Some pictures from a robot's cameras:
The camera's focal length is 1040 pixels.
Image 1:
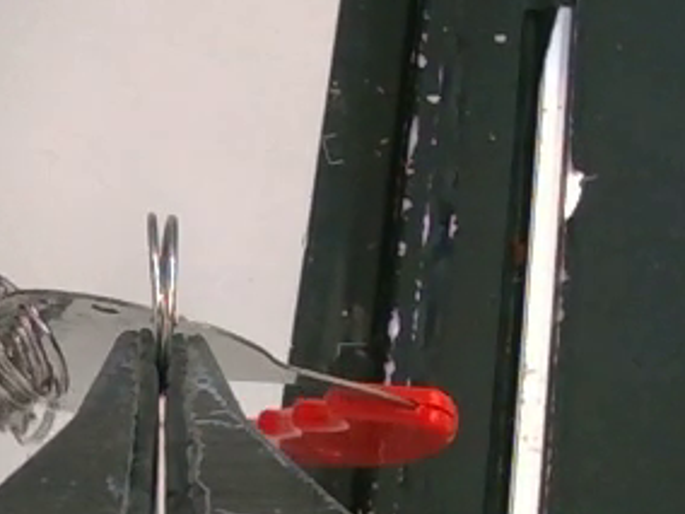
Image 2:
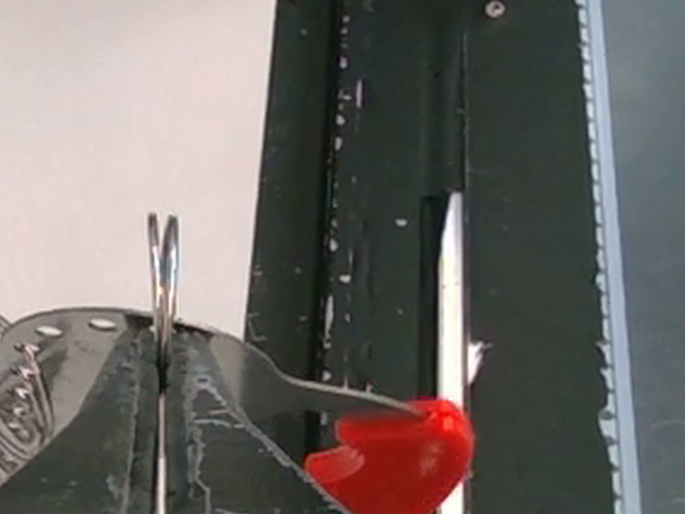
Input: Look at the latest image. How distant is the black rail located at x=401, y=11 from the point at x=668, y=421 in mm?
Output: about 233 millimetres
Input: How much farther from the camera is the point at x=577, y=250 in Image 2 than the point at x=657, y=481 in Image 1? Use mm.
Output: 97 millimetres
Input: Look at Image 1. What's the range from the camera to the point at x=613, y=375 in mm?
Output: about 396 millimetres
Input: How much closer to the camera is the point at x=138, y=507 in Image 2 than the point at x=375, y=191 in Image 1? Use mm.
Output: 334 millimetres
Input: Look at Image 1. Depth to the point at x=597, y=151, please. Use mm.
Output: about 421 millimetres
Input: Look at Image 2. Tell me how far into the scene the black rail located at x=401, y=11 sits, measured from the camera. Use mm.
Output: about 534 millimetres
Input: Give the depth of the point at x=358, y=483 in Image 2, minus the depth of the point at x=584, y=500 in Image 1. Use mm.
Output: -201 millimetres
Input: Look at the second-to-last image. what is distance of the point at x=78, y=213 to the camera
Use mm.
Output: about 408 millimetres
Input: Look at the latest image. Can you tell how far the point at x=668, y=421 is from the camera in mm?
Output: about 453 millimetres
